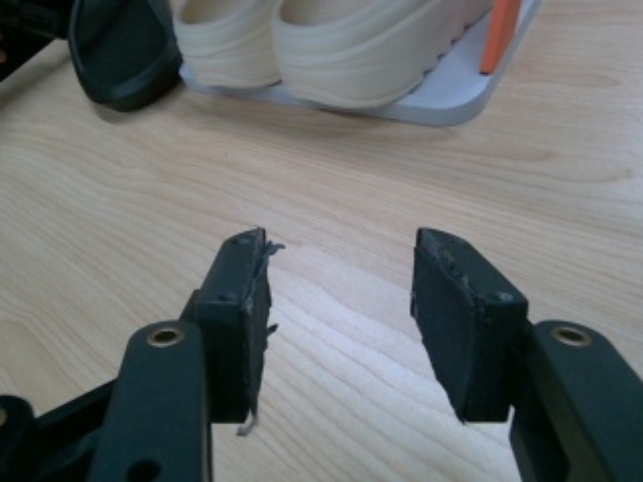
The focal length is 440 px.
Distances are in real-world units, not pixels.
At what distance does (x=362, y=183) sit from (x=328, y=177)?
2.1 cm

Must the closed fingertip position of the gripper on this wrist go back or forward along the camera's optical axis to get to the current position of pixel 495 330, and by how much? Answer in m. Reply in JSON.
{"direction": "back", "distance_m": 0.039}

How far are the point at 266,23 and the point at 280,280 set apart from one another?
0.16m

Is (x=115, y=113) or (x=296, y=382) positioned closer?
(x=296, y=382)

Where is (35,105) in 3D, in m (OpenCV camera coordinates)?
(-0.280, -0.133, 0.415)

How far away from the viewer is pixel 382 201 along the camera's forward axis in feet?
0.74

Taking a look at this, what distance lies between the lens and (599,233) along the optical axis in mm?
183

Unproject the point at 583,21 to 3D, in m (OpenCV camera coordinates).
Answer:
(0.155, -0.130, 0.262)

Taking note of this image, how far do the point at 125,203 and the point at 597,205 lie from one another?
266 millimetres

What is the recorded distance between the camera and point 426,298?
9.8 cm

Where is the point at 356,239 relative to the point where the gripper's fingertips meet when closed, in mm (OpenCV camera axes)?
(12, -7, 103)

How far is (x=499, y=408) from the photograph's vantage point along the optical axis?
79mm

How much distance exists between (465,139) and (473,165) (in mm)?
20

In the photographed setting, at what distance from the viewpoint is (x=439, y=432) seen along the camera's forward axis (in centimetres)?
15.7

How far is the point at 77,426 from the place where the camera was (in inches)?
2.46

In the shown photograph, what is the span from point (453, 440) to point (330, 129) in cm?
18.5

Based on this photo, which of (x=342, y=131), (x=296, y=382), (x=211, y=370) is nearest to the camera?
(x=211, y=370)

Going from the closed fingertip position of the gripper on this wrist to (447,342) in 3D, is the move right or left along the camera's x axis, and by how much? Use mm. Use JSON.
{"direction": "right", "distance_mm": 20}

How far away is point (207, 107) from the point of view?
0.32 m

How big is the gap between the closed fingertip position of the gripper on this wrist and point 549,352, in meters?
0.06

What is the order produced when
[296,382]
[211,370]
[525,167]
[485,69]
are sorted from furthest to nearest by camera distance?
[485,69] → [525,167] → [296,382] → [211,370]

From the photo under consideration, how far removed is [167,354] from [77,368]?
189mm

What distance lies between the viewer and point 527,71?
0.25 meters

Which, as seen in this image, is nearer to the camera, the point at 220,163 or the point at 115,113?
the point at 220,163

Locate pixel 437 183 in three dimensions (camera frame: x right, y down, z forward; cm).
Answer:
(5.8, -2.9, 22.2)

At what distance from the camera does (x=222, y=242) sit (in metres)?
0.24
